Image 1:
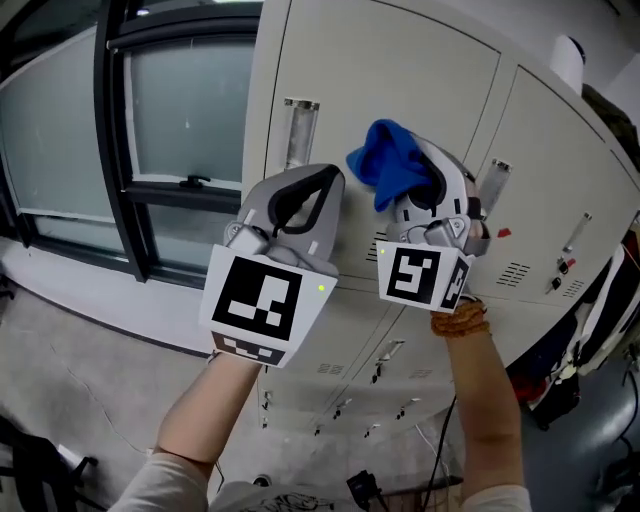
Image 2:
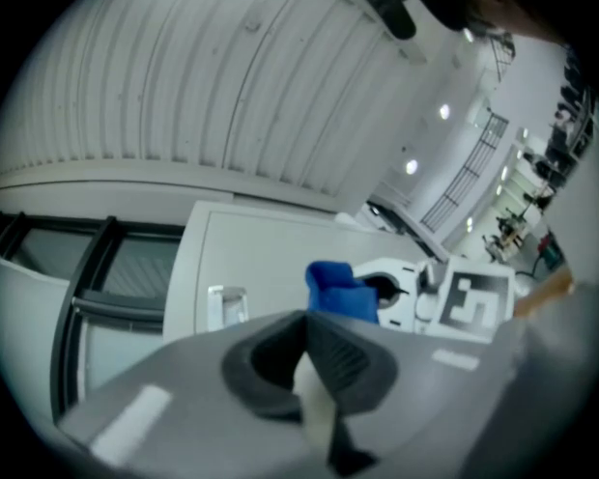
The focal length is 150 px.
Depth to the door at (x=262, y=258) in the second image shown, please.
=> 209 millimetres.
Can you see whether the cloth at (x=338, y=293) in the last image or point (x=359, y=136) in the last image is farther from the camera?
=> Point (x=359, y=136) in the last image.
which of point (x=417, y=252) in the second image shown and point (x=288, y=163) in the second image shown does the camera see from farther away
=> Point (x=288, y=163) in the second image shown.
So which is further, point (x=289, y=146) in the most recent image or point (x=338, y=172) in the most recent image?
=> Point (x=338, y=172) in the most recent image.
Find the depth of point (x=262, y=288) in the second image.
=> 175 millimetres.
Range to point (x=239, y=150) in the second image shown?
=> 1038 millimetres.
